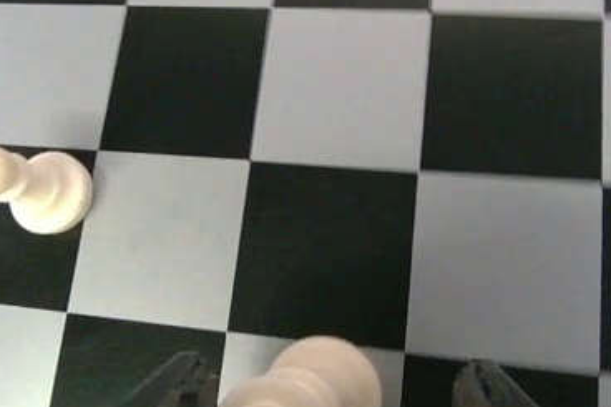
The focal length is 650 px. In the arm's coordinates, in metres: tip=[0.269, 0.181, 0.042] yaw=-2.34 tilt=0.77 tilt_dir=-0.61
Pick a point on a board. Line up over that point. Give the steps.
Board: pixel (440, 67)
Going straight down, the gripper lands at: (341, 384)
Error right in the image ≈ 0.016 m
Error up in the image ≈ 0.055 m
Image right, in the arm's axes = (cos(yaw), sin(yaw)) = (cos(-2.34), sin(-2.34)) = (-0.696, -0.718)
Image up, in the arm's axes = (-sin(yaw), cos(yaw)) = (0.718, -0.696)
Move = error right × image right + error up × image up = 0.016 × (-0.696, -0.718) + 0.055 × (0.718, -0.696) = (0.028, -0.050) m
New position = tip + move = (0.269, 0.181) + (0.028, -0.050) = (0.297, 0.131) m
Length of the move = √(0.028² + (-0.050)²) = 0.057 m
Already lined up (within 0.02 m)? 0.057 ≥ 0.02, so no
